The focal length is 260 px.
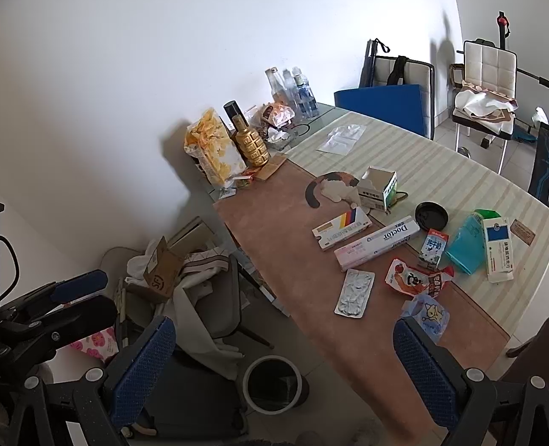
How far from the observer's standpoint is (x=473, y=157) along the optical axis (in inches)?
59.69

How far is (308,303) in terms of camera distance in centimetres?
56.8

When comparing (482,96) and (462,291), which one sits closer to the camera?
(462,291)

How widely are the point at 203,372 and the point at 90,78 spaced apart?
127.9 centimetres

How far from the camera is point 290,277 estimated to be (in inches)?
24.82

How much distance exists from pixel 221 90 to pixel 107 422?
43.69 inches

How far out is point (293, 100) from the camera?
108.0cm

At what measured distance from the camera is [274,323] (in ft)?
4.355

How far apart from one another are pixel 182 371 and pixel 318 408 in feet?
2.066

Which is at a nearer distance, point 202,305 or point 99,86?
point 99,86

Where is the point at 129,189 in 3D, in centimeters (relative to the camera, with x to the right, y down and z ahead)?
(-60.3, -15.0, 97.0)

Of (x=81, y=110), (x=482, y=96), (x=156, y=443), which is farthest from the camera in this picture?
(x=482, y=96)

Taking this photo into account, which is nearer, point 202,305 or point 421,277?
point 421,277

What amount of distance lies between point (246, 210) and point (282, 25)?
0.837 meters

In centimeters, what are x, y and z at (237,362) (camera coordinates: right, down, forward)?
(-19.0, 68.5, 115.9)

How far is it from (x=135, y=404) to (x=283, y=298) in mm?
552

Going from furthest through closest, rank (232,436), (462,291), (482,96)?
(482,96) > (232,436) > (462,291)

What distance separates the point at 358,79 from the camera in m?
1.253

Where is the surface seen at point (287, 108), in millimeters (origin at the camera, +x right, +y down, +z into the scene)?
(50, -478, 1023)

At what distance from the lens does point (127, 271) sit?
914 mm

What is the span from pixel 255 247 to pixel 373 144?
53.0 centimetres

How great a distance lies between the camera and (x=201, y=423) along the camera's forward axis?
776 millimetres

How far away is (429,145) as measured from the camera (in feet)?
2.415
